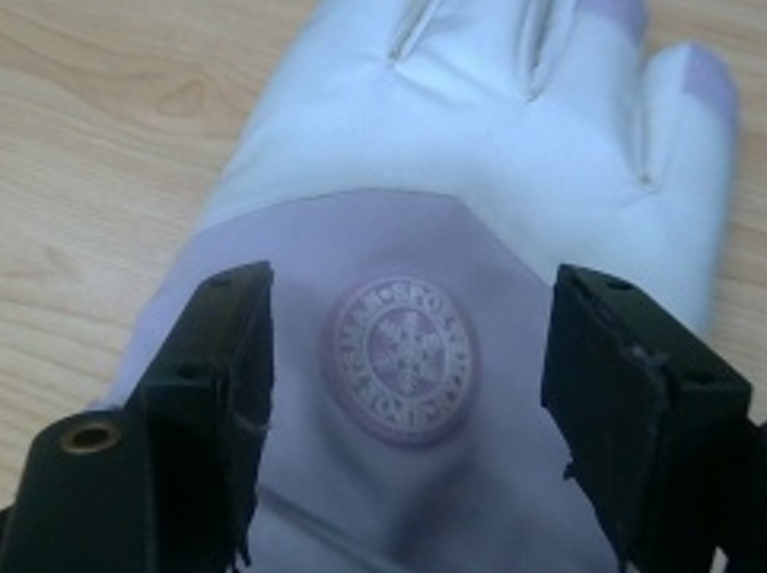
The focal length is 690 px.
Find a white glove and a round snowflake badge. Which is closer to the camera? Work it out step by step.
White glove: pixel (472, 154), depth: about 12.3 cm
Round snowflake badge: pixel (396, 335), depth: about 10.2 cm
Compare the depths: 10.2 < 12.3
Answer: round snowflake badge
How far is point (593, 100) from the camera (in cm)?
13.8
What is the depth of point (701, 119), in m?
0.14
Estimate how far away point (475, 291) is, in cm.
10.8
